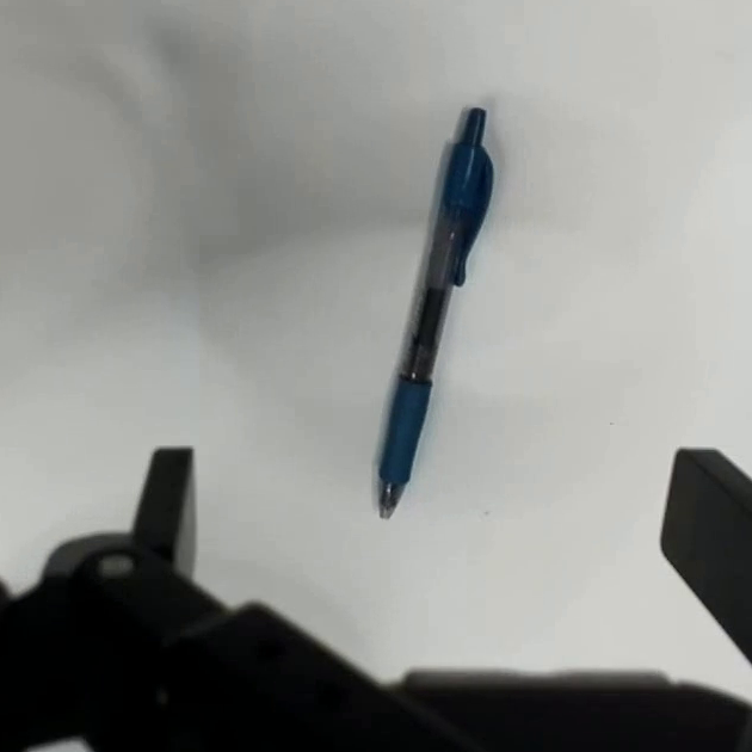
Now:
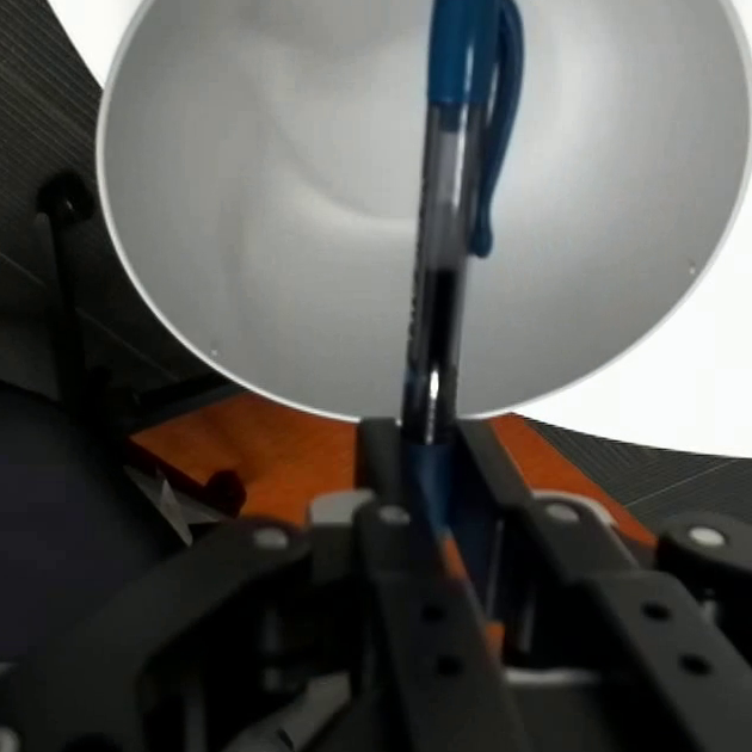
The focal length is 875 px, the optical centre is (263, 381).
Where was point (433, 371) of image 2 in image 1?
moved
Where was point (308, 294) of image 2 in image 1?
out of view
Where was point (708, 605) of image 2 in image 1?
on the gripper
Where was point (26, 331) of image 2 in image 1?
out of view
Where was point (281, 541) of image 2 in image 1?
on the gripper
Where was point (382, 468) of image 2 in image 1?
on the gripper
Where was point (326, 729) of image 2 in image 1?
on the gripper
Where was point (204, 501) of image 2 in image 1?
out of view
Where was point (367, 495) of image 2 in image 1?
on the gripper
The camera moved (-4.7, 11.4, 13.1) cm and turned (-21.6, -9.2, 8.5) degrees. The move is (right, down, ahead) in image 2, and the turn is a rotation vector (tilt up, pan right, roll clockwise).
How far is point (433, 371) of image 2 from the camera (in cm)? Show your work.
Match in image 1: it moved, so can't triangulate
Depth ≈ 15.8 cm
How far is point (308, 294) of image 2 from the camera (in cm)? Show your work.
Match in image 1: out of view, so can't triangulate
Depth ≈ 30.4 cm
